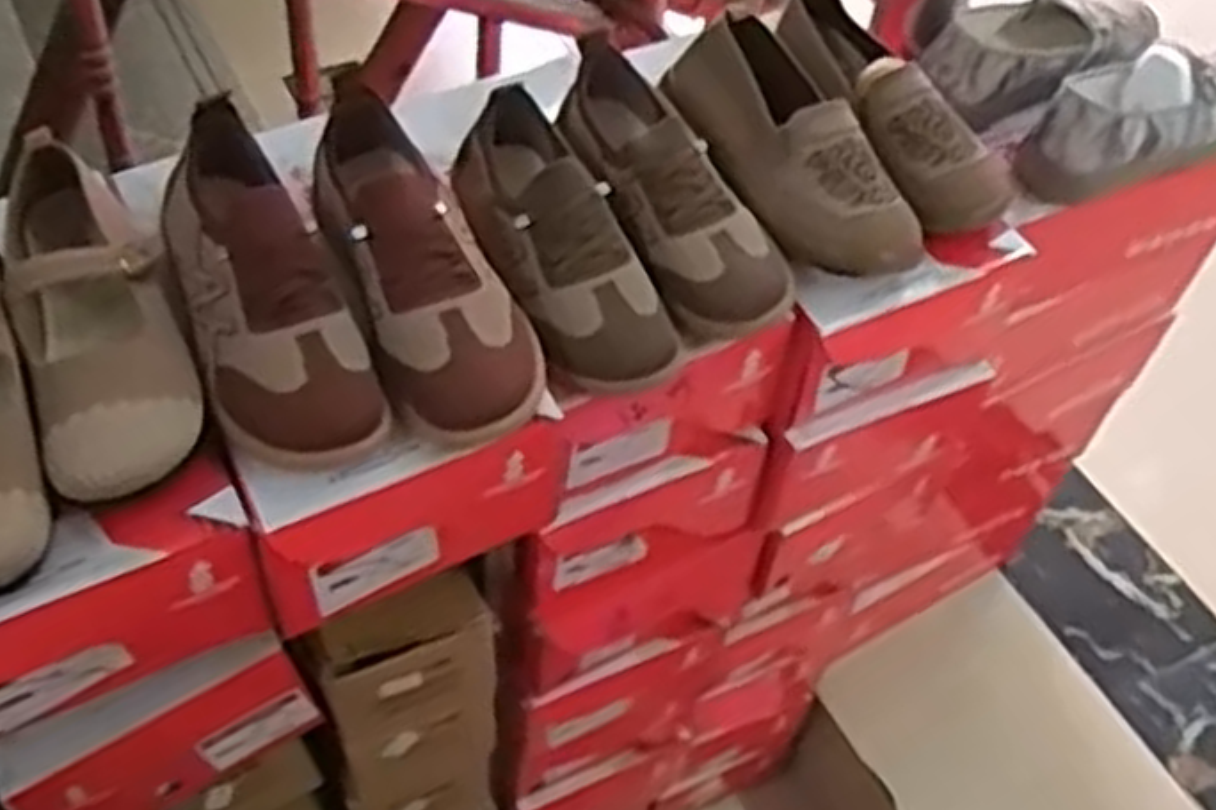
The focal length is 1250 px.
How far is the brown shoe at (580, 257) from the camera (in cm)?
80.4
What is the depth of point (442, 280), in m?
0.700
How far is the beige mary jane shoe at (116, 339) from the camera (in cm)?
72.1
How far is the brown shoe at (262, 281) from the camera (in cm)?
71.8
